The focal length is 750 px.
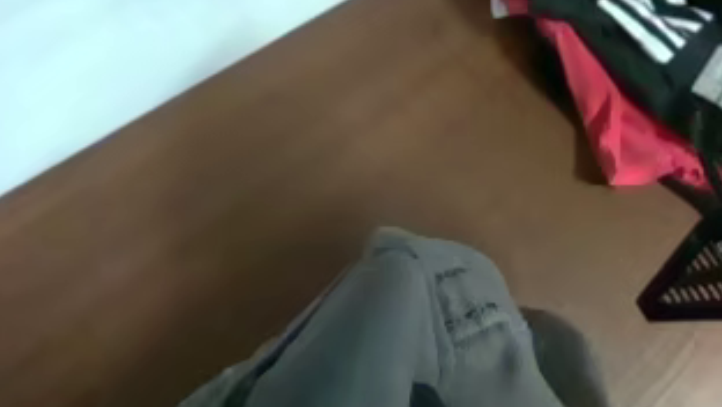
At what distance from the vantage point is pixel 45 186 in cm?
54.1

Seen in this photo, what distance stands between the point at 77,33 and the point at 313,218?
0.680 ft

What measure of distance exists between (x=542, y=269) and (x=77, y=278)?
1.103 ft

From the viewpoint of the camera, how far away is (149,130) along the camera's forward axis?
579 mm

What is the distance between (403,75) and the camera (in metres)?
0.657

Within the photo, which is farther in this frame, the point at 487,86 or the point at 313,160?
the point at 487,86

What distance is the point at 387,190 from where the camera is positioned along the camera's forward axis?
1.946ft

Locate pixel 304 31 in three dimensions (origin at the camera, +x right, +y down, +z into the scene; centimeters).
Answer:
(-5.0, -15.3, 66.0)

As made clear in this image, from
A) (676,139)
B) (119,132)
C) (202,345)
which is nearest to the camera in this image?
(202,345)

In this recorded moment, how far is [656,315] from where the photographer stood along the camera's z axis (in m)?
0.407

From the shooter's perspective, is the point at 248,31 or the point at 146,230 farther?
the point at 248,31

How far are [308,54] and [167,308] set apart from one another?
25.4 centimetres

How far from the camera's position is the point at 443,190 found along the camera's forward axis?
1.978 ft

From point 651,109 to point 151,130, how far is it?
1.383 feet

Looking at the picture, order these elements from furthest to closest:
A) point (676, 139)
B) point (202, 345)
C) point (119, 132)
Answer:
point (676, 139) > point (119, 132) > point (202, 345)

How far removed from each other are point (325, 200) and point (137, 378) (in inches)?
7.23

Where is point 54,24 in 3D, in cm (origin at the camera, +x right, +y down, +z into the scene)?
(-18.1, -10.7, 44.8)

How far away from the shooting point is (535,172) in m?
0.630

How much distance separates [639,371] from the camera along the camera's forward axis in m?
0.552

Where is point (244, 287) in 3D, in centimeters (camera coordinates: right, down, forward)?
(-8.0, 5.8, 53.0)

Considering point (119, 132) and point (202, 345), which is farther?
point (119, 132)

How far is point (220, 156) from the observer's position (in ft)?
1.906

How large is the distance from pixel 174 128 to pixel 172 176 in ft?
0.144
